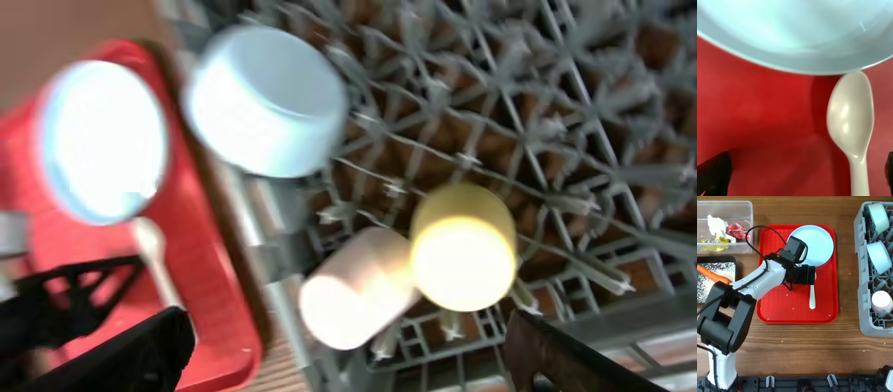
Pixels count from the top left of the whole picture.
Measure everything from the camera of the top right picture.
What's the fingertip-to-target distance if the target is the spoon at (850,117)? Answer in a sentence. The Euclidean distance from the gripper fingertips to the spoon at (850,117) is 0.036 meters.
